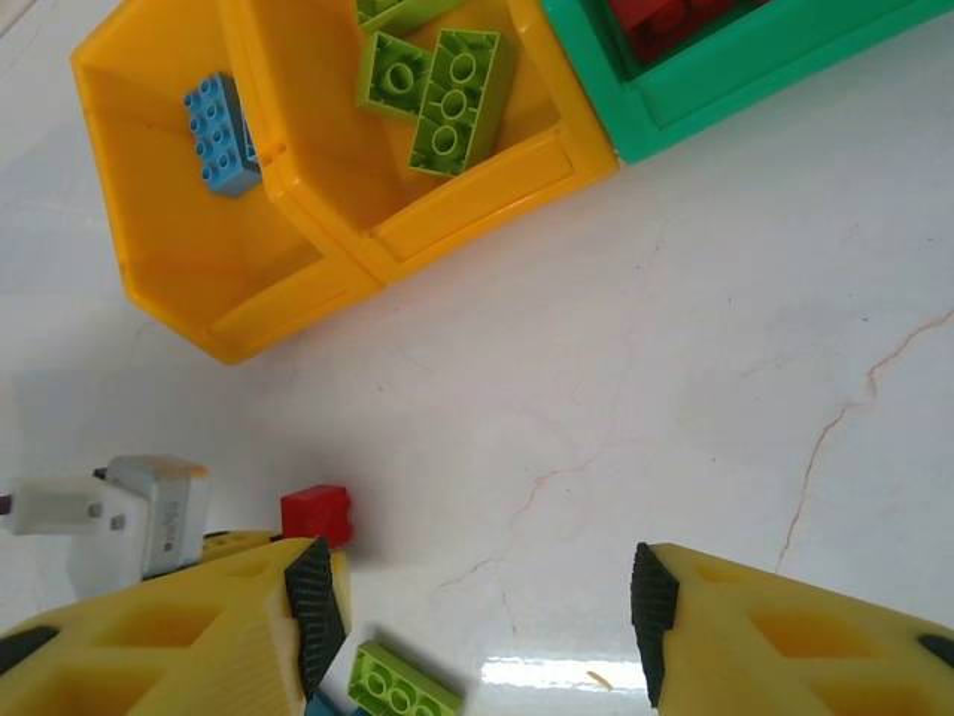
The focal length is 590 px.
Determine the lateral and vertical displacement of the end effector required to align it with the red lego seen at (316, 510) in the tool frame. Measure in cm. 8.6 centimeters to the left; 13.9 centimeters down
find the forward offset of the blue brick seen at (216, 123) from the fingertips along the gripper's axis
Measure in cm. 29.9 centimeters
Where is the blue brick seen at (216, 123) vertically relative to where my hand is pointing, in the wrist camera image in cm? 4.2 centimeters up
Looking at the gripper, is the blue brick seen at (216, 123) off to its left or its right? left
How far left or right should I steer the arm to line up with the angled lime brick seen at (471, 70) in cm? 0.5 centimeters to the left
